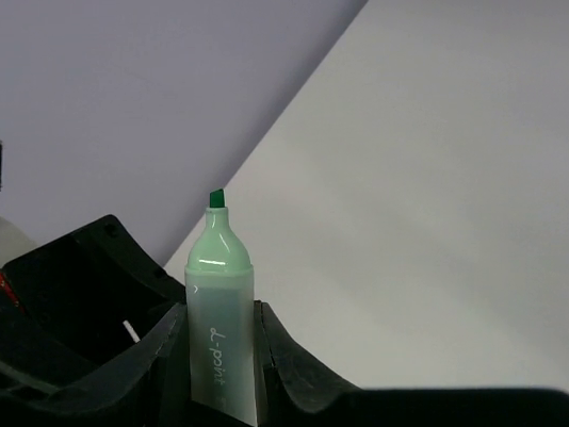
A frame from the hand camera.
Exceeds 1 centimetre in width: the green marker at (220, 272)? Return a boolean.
true
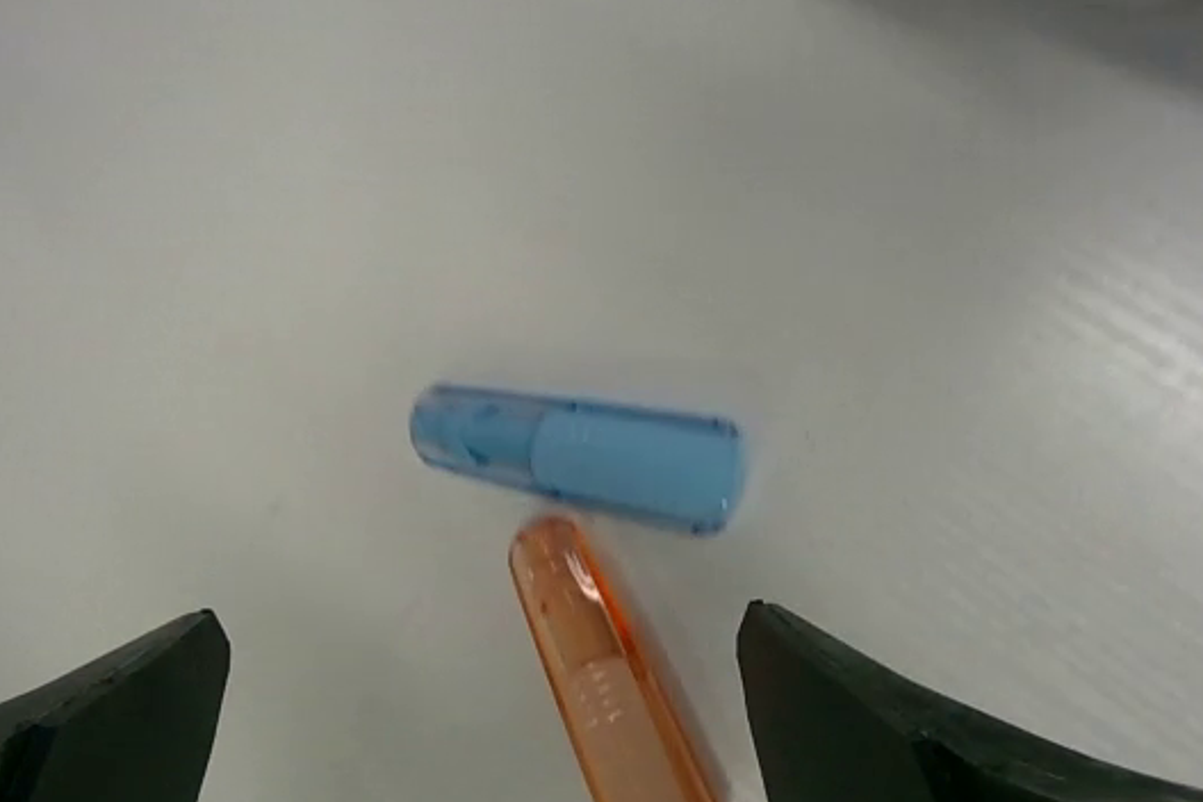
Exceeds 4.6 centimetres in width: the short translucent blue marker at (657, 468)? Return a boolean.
false
